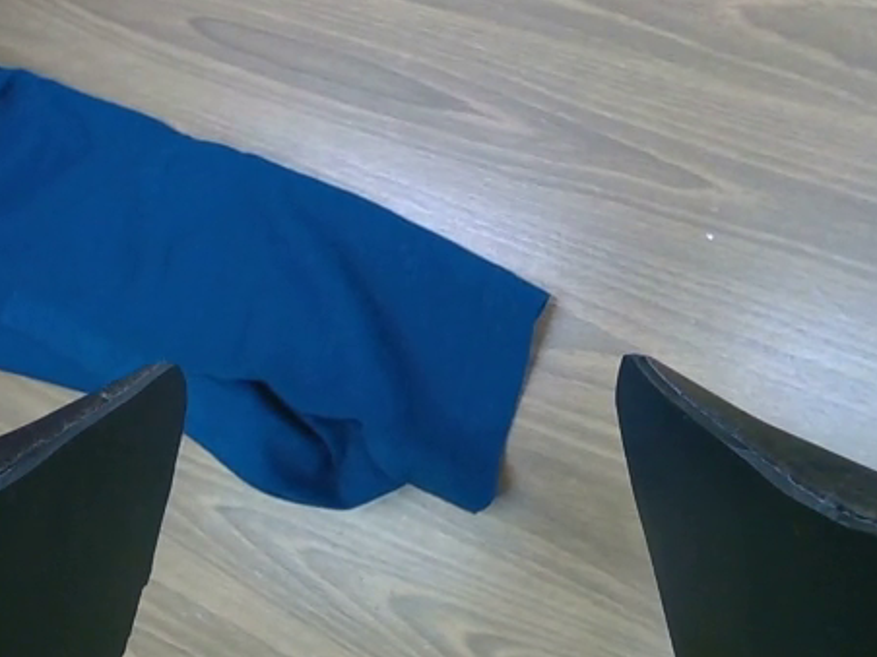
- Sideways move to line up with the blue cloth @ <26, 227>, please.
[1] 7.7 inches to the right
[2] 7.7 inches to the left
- 2
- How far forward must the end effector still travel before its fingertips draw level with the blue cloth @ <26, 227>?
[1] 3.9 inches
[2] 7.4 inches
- 2
